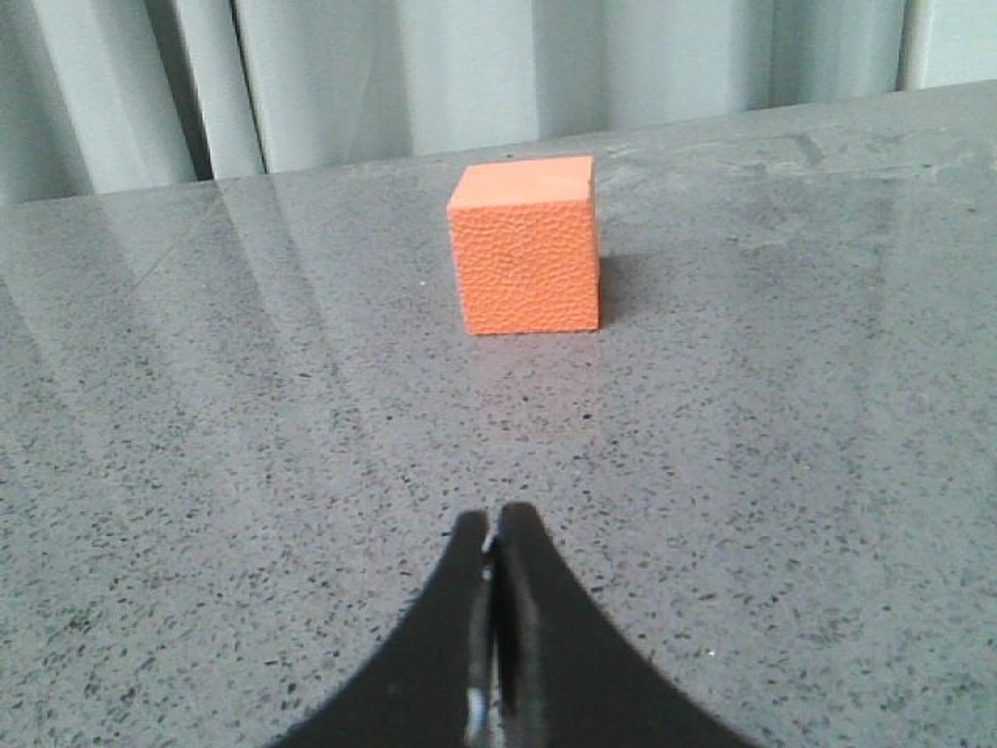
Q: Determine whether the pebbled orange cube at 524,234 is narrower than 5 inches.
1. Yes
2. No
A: 1.
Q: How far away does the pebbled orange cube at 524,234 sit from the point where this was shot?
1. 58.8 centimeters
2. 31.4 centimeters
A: 2.
